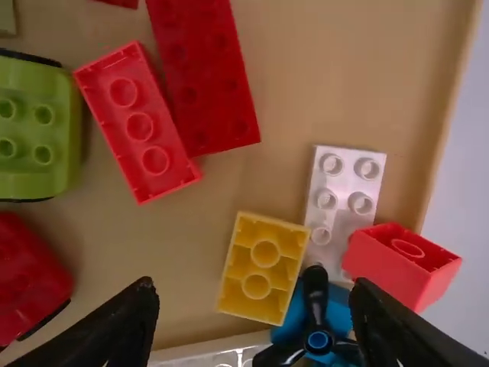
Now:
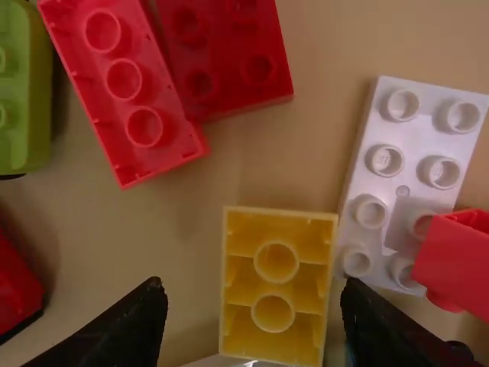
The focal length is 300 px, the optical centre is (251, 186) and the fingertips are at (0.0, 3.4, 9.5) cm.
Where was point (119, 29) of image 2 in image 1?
[136, 92]
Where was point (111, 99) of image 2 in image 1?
[129, 141]
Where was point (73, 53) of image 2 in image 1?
[101, 108]
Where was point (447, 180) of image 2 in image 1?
[365, 210]
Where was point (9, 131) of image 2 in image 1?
[55, 165]
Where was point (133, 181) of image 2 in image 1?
[147, 199]
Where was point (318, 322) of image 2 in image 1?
[284, 296]
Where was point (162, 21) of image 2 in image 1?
[172, 95]
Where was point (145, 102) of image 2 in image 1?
[155, 143]
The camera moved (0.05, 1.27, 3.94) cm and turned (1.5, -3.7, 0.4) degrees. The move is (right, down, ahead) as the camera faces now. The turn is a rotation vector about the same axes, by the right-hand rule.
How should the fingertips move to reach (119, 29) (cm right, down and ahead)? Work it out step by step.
Match in image 1: (136, 92)
Lens distortion: small
Corrected for the turn = (136, 92) rotated by (-1.5, 3.7, -0.4) degrees = (158, 103)
Parallax in y = 103 - 29 = 74 px
Pixels from centre = 103 - 186 = -83 px
Depth = (focal length · move down - pixels from centre · move ahead) / parallax = (300 · 1.27 - (-83) · 3.94) / 74 = (381 - (-327.02)) / 74 = 708.02 / 74 = 9.6 cm
Right of the camera = (x - centre x) · depth / focal length = (119 - 251) · 9.6 / 300 = -4.2 cm
Down from the camera = (y - centre y) · depth / focal length = (29 - 186) · 9.6 / 300 = -5.0 cm
From the fingertips = (right, down, depth) - fingertips = (-4.2, -5.0, 9.6) - (0.0, 3.4, 9.5) = (-4.2, -8.4, 0.1) cm
Between the fingers? no
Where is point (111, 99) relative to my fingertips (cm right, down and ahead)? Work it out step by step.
Match in image 1: (129, 141)
Lens distortion: small
Corrected for the turn = (129, 141) rotated by (-1.5, 3.7, -0.4) degrees = (151, 151)
Parallax in y = 151 - 99 = 52 px
Pixels from centre = 151 - 186 = -35 px
Depth = (focal length · move down - pixels from centre · move ahead) / parallax = (300 · 1.27 - (-35) · 3.94) / 52 = (381 - (-137.9)) / 52 = 518.9 / 52 = 10.0 cm
Right of the camera = (x - centre x) · depth / focal length = (111 - 251) · 10.0 / 300 = -4.7 cm
Down from the camera = (y - centre y) · depth / focal length = (99 - 186) · 10.0 / 300 = -2.9 cm
From the fingertips = (right, down, depth) - fingertips = (-4.7, -2.9, 10.0) - (0.0, 3.4, 9.5) = (-4.7, -6.3, 0.5) cm
Between the fingers? no
